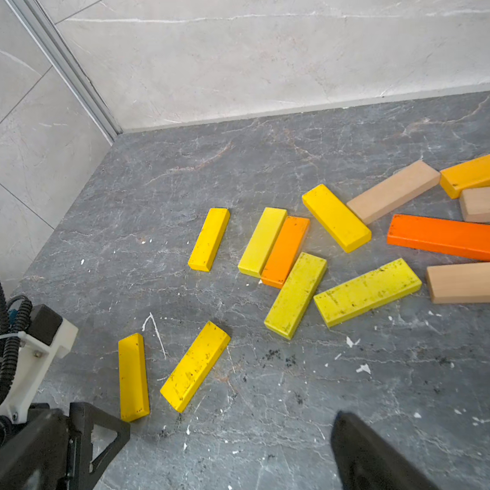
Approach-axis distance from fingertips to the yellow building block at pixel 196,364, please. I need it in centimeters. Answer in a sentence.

To be level with the yellow building block at pixel 196,364, the gripper must still advance 17.2 centimetres.

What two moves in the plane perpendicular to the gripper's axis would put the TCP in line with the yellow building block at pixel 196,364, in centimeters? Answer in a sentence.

The alignment correction needed for the yellow building block at pixel 196,364 in gripper coordinates is 0.9 centimetres left and 15.0 centimetres down.

